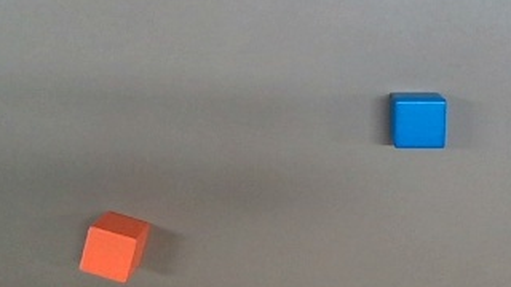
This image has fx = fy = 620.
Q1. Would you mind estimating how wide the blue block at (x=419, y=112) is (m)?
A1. ~0.052 m.

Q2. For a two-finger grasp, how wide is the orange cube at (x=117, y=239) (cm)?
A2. ~5.7 cm.

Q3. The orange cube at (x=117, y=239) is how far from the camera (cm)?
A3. ~62.1 cm.

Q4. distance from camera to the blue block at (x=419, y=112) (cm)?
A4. ~59.9 cm.

